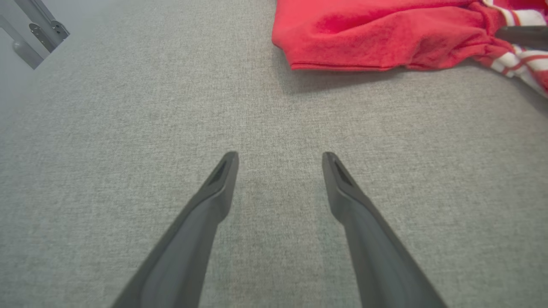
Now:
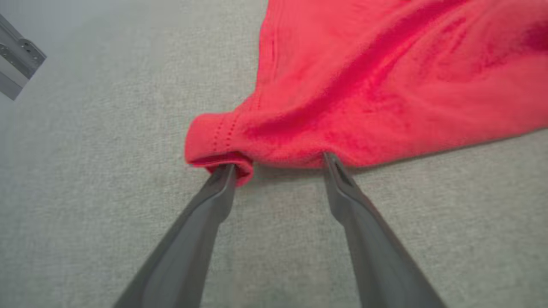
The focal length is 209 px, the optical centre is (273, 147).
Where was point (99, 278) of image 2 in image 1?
[92, 182]
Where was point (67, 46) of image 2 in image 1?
[93, 19]
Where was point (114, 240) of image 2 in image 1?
[109, 156]
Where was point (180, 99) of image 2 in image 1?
[181, 58]
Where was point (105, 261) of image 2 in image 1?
[99, 170]
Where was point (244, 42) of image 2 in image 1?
[243, 19]
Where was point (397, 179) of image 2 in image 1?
[353, 127]
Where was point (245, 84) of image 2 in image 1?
[237, 49]
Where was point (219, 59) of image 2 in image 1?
[219, 31]
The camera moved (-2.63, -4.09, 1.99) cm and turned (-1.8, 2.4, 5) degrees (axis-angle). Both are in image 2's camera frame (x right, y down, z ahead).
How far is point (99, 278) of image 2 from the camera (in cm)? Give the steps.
In image 1: (92, 182)
Lens distortion: too large to triangulate
Estimated depth ≈ 10.5 cm
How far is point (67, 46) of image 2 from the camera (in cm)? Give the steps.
In image 1: (93, 19)
Lens distortion: too large to triangulate
Estimated depth ≈ 23.7 cm
